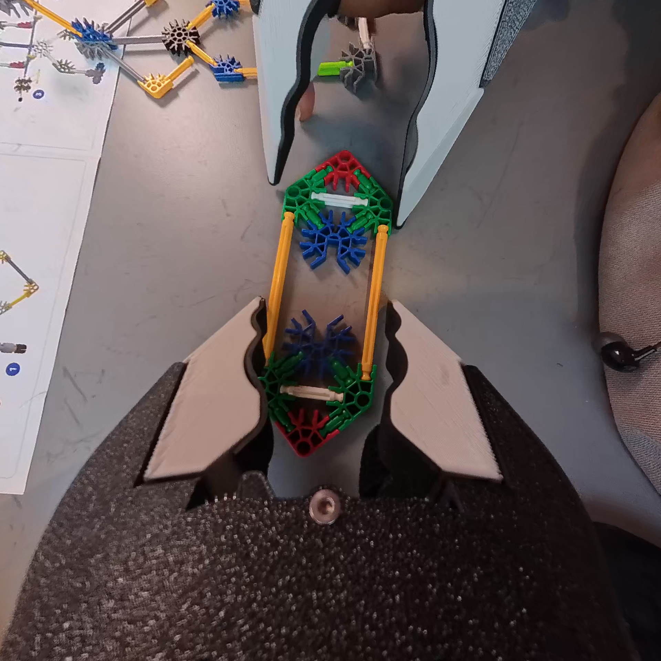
Q1. Range to the spot at pixel (440, 286)? Reply in plain English.
A1. Looks like 160 mm.

Q2. What's the depth to the spot at pixel (60, 190)? Reply in plain English.
A2. 164 mm, roughly.

Q3. Find the distance between the spot at pixel (354, 157) and the camera. Reply in plain English.
A3. The depth is 165 mm.

